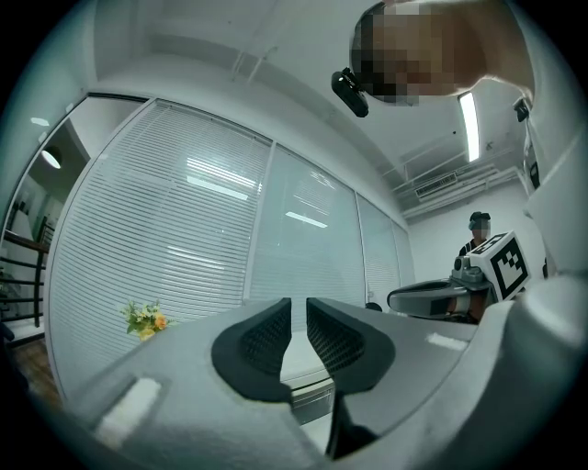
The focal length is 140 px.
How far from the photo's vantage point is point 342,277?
41.57 inches

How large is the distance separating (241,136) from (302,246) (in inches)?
38.15

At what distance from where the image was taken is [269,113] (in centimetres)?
115.1

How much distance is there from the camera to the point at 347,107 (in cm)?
143.5

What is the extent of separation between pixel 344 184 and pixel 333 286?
1123mm

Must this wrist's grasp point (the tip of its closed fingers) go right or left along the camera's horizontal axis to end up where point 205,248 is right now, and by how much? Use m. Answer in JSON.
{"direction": "left", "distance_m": 0.448}

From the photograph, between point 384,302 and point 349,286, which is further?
point 384,302

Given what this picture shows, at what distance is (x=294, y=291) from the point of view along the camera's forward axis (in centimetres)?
80.4

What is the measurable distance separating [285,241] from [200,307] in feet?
1.918

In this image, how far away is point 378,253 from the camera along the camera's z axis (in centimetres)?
150.2

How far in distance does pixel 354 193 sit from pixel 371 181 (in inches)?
31.95

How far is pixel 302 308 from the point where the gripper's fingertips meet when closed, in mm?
806

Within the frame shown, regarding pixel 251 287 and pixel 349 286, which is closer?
pixel 251 287

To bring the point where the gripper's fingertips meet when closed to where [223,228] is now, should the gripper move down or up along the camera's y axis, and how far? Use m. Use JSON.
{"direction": "up", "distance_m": 0.079}

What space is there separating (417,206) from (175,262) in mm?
3851

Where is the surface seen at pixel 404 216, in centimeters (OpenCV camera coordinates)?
(243.5, -37.1, 259.1)

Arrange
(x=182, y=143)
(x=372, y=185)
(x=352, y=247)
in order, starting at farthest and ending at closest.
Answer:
(x=372, y=185), (x=352, y=247), (x=182, y=143)

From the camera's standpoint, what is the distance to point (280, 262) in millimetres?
811

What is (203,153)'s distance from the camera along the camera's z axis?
0.716 metres

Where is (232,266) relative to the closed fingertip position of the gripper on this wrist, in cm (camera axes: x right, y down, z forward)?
(-32.3, 12.0, 55.2)

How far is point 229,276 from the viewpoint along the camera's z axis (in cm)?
63.7

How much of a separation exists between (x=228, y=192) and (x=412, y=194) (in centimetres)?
354.7

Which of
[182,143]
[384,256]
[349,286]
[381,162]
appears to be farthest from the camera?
[381,162]

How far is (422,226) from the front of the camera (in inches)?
94.93

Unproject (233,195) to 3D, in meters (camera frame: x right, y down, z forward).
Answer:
(-0.360, -0.219, 0.767)

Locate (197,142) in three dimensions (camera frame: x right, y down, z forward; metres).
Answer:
(-0.640, -0.593, 0.702)
